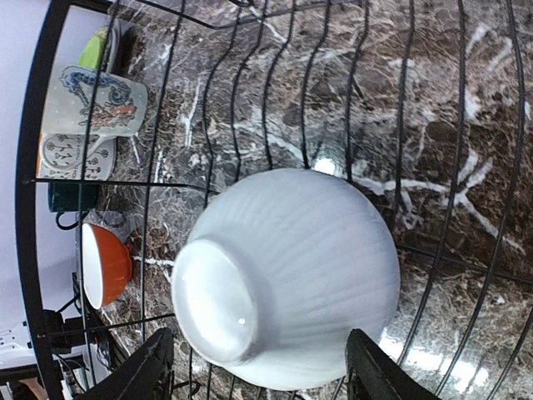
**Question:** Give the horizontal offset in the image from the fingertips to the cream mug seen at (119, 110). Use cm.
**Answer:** 16.7 centimetres left.

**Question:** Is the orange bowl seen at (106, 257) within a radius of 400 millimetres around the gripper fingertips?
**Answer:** Yes.

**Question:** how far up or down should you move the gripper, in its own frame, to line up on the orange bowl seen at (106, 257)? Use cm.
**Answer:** 10.6 centimetres down.

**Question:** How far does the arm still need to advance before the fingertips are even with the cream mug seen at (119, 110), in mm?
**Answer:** Approx. 256 millimetres.

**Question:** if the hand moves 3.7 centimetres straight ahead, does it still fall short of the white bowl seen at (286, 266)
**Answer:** No.

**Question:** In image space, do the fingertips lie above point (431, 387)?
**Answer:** Yes.

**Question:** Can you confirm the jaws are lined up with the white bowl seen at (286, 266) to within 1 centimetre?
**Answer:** No.

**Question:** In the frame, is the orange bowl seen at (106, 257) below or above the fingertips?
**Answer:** Above.

